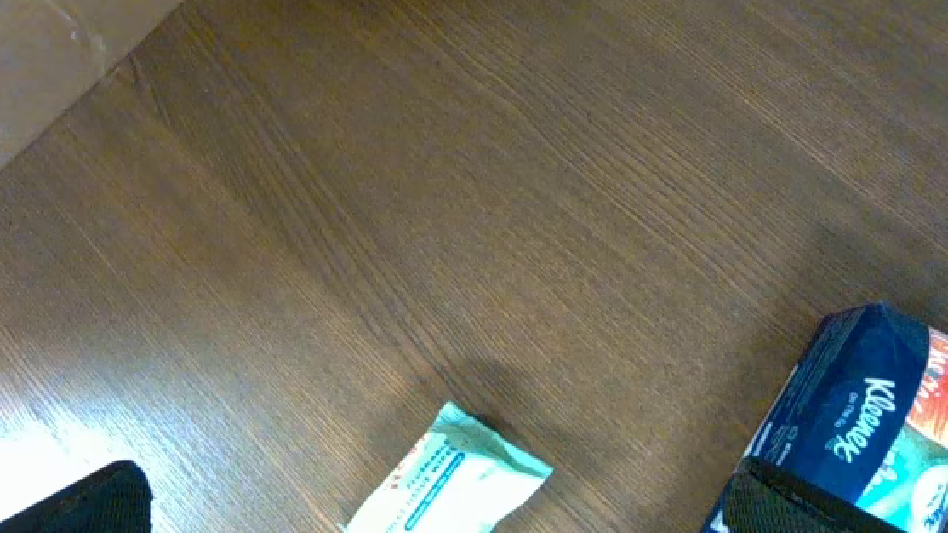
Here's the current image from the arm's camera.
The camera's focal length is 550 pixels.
Compared with the teal packet seen at (463,479), which side edge of the frame is the long Kleenex tissue multipack seen at (879,428) farther from, right or left?
Answer: left
Where, right or left, would the long Kleenex tissue multipack seen at (879,428) be in a left-right mirrored copy of the picture?
Answer: left
